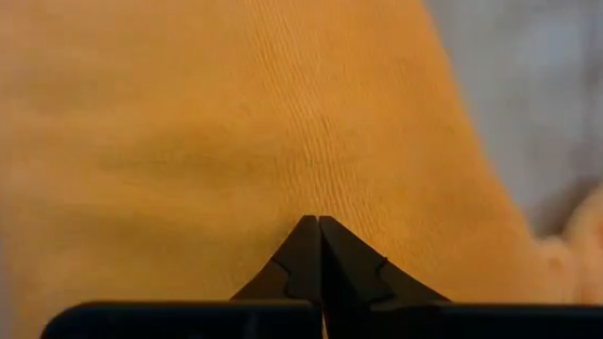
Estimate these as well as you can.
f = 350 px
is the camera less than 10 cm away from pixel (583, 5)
No.

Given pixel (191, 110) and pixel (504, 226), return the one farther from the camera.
Of the pair pixel (191, 110) and pixel (504, 226), the one farther out is pixel (504, 226).

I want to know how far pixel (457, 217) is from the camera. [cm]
Relative to the camera, pixel (457, 217) sits at a depth of 14.2 cm.

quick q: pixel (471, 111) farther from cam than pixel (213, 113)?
Yes.

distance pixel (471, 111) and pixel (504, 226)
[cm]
Measured point to point, pixel (471, 111) and pixel (504, 226) are 5.1 cm apart.

